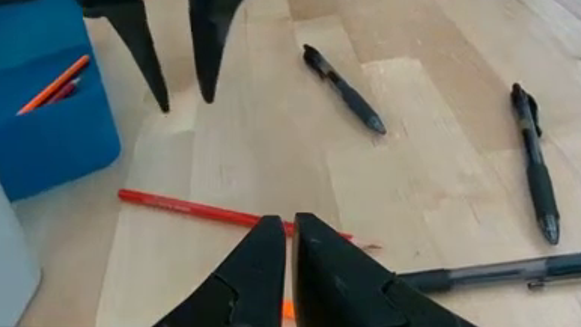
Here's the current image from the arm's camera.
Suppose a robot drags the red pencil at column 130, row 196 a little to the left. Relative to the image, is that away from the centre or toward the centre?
Away from the centre

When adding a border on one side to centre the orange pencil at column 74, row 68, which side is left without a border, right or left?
Right

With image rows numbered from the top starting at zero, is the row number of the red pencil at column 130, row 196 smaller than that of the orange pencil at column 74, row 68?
No

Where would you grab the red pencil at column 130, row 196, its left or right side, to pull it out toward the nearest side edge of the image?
Left

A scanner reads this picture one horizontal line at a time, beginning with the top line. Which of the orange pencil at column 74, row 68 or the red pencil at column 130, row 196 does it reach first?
The orange pencil

